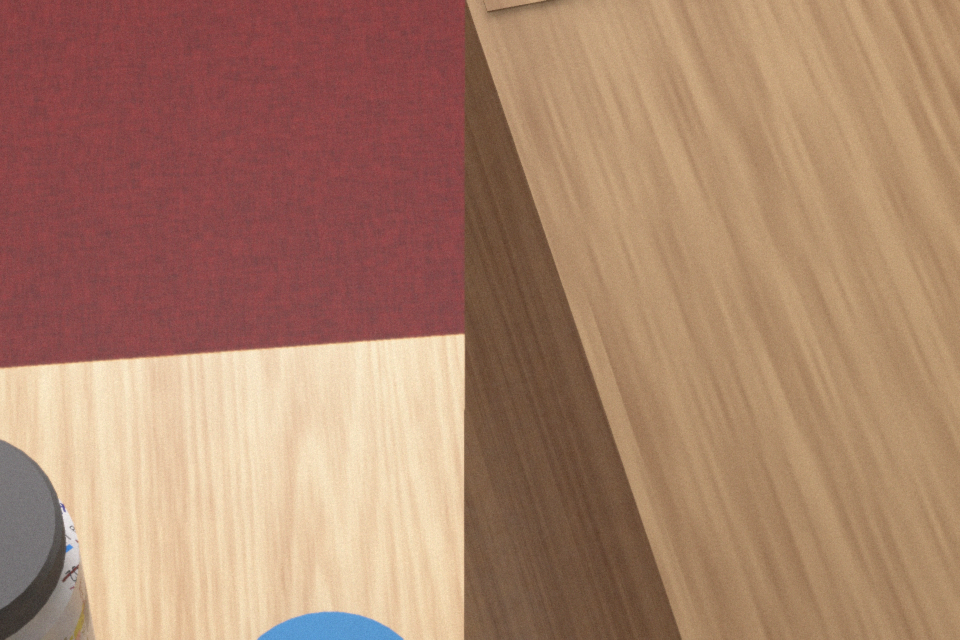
How far does the point at (440, 102) lie from the point of view of this shot? Report lengths in centimetres. Reply in plain English.
Answer: The camera is 223.9 centimeters from the point at (440, 102).
Work out how far the point at (915, 361) is from the camera's viewpoint. Report lengths in centimetres. Reply in plain English.
Answer: 63.2 centimeters.
camera to the point at (659, 501) distance pls
Report lengths in centimetres. Reply in plain English.
Answer: 61.2 centimeters, roughly.
Can you tell how far the point at (75, 615) is from the camera? Report lengths in centimetres. Reply in plain English.
Answer: Roughly 97.0 centimeters.
Range to the point at (801, 132)? Report lengths in centimetres. Reply in plain English.
Answer: Roughly 66.7 centimeters.
